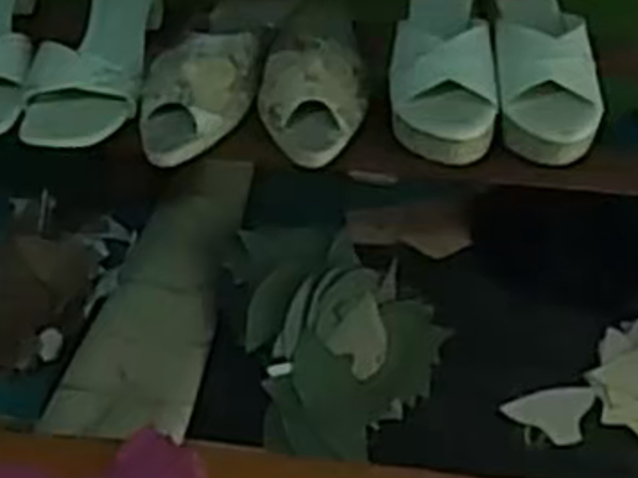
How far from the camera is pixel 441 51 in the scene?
35.97 inches

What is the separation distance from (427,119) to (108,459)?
0.358 meters

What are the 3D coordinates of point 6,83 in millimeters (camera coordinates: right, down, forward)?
(-261, -130, 955)

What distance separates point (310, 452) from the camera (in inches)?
40.32

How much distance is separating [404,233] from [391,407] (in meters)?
0.220

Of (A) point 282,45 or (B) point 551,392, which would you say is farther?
(B) point 551,392

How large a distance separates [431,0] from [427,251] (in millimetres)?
298

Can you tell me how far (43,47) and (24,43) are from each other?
0.019 m

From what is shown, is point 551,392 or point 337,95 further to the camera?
point 551,392

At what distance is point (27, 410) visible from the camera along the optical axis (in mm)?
1081

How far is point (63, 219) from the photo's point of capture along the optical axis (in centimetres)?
119.3

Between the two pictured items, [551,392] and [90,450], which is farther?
[551,392]

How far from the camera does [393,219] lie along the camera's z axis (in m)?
1.203

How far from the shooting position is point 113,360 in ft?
3.374

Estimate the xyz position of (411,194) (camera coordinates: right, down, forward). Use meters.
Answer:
(0.095, -0.047, 1.216)

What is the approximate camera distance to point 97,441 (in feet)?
3.047

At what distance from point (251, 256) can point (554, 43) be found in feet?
1.096

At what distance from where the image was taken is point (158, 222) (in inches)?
43.92

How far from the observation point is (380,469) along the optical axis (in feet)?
3.249

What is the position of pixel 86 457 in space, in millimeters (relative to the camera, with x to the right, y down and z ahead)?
(-178, 167, 900)

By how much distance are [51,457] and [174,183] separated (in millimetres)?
341
